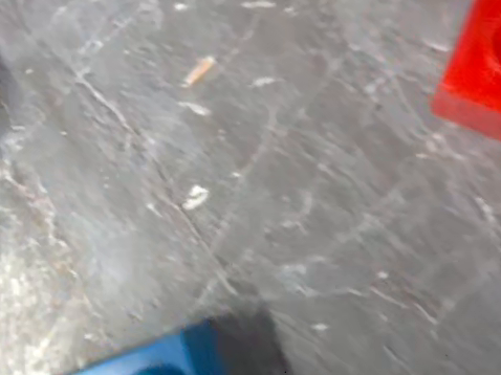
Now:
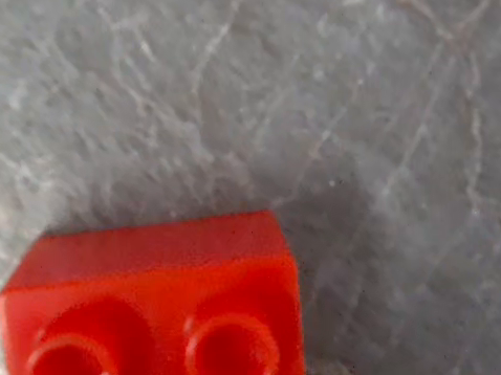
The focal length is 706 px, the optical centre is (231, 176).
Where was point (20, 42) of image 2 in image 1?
out of view
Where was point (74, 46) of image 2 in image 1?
out of view
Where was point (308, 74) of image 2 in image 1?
out of view
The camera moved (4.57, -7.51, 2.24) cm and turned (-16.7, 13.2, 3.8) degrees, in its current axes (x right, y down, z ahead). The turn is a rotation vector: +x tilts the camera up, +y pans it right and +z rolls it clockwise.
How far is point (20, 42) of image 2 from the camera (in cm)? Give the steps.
In image 1: out of view, so can't triangulate
Estimated depth ≈ 8.7 cm
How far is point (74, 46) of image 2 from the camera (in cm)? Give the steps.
In image 1: out of view, so can't triangulate
Estimated depth ≈ 8.8 cm
